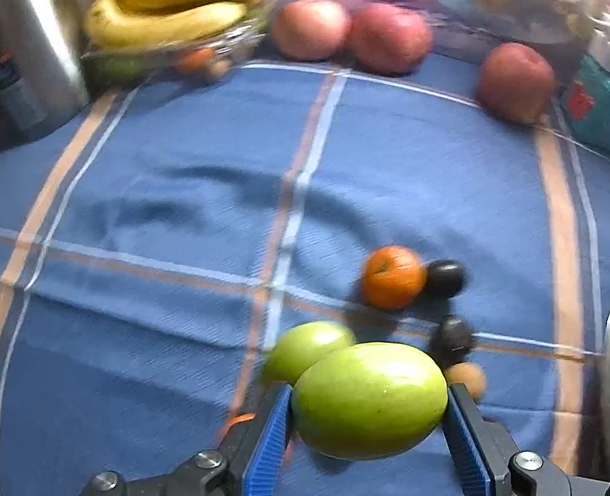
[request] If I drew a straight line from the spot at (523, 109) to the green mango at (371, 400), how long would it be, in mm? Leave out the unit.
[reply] 311
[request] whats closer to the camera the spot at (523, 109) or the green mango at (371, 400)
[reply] green mango at (371, 400)
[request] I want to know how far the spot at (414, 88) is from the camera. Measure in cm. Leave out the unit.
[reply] 31.6
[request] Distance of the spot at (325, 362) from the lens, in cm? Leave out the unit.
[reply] 11.1
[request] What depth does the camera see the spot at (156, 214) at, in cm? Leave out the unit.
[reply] 25.4
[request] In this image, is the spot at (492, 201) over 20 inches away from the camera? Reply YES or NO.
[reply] NO
